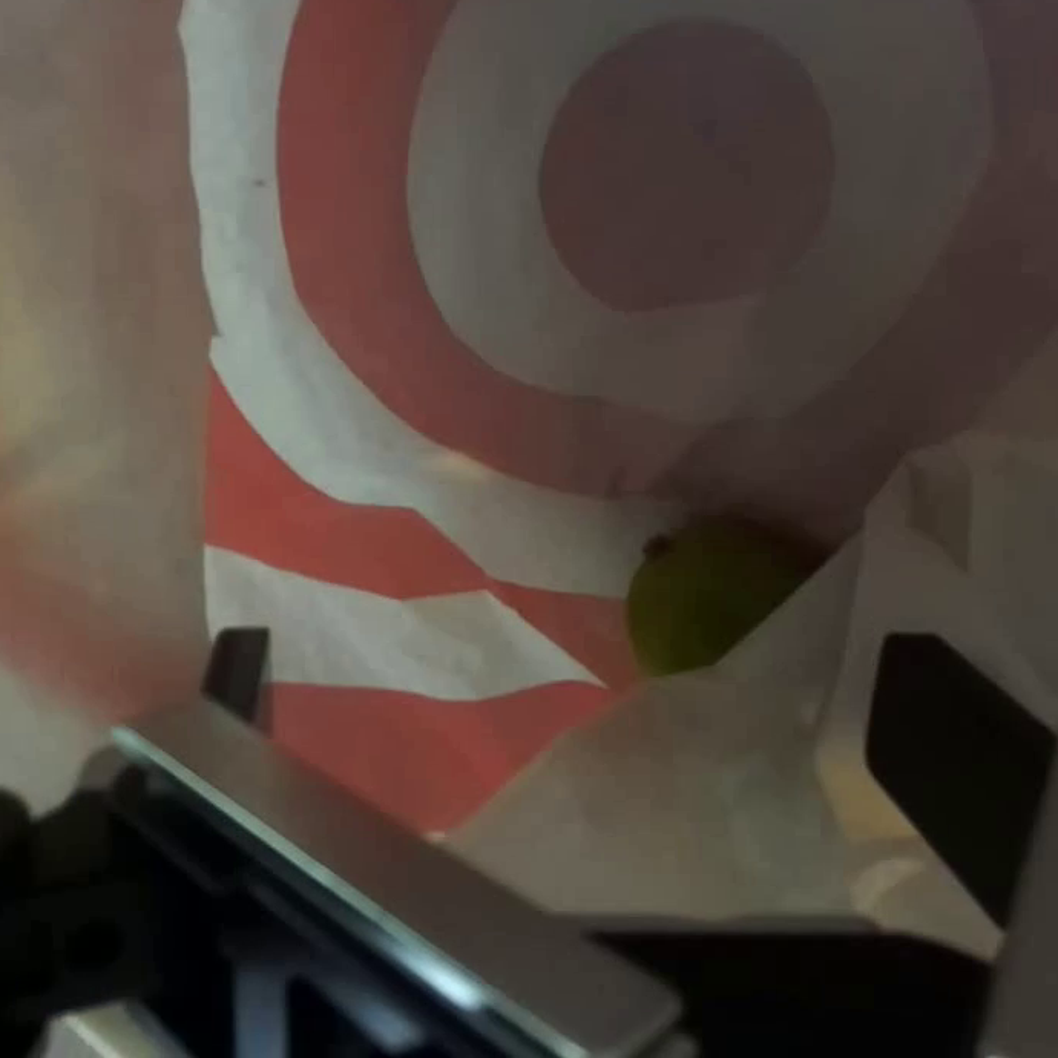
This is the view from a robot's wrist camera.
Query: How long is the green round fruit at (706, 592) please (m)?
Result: 0.036m
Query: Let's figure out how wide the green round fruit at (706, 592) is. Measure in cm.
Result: 2.5cm
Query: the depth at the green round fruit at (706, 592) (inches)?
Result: 8.5in
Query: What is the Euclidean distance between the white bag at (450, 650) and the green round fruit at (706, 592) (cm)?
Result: 6.4cm
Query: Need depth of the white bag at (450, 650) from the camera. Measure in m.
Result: 0.257m
